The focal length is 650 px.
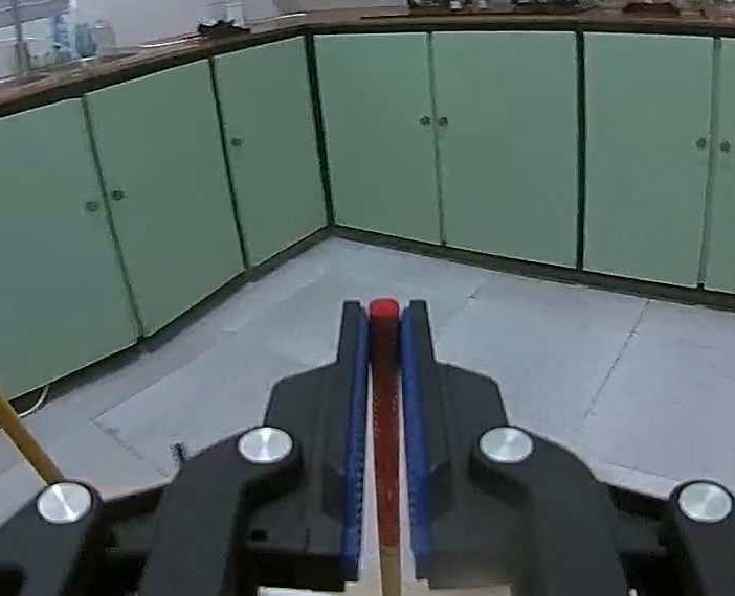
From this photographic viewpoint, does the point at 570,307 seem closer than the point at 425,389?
No

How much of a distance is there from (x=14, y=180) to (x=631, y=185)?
1.565 metres

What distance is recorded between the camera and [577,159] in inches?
65.18

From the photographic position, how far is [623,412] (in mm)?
1339

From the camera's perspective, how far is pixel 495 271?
1.992 meters

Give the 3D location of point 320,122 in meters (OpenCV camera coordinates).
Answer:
(-0.163, -0.602, 2.157)

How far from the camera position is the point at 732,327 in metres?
1.525

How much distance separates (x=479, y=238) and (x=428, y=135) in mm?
360

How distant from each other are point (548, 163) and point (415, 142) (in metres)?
0.447

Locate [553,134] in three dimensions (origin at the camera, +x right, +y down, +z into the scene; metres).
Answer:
(0.511, -0.437, 1.666)

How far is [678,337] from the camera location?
1.539 metres

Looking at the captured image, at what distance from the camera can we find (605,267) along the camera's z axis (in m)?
1.760

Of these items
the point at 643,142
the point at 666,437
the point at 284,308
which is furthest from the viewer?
the point at 284,308

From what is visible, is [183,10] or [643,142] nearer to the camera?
[643,142]

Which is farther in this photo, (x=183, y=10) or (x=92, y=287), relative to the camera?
(x=183, y=10)

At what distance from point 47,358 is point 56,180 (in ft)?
1.522

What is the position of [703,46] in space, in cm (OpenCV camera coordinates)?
(81.1, -57.0, 130.1)

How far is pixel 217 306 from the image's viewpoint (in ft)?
6.486

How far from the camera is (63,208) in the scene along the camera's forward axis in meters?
1.453

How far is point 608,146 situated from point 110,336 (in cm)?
143.0

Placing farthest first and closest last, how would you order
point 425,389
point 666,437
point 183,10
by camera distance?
point 183,10, point 666,437, point 425,389

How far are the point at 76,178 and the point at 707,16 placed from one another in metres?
1.624

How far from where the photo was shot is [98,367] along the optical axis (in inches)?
67.02
